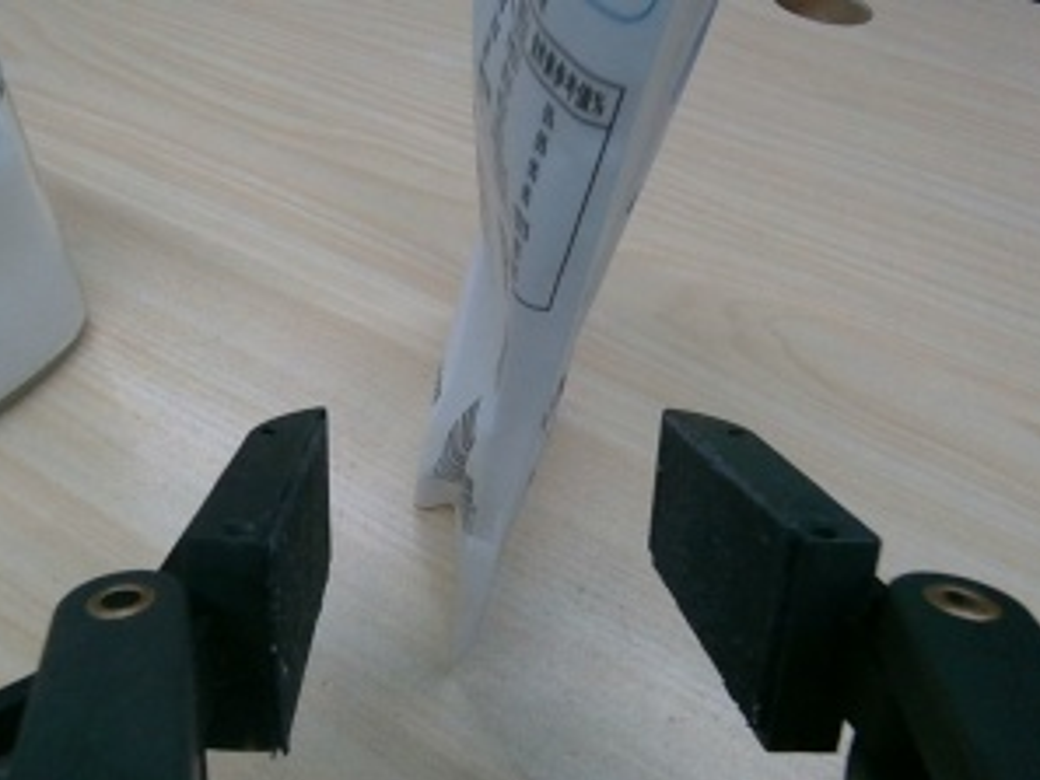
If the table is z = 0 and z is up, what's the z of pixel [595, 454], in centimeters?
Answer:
0.0
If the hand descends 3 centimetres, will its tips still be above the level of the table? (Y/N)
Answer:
Y
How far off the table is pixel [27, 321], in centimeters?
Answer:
1.9
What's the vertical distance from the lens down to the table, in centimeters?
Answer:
14.6
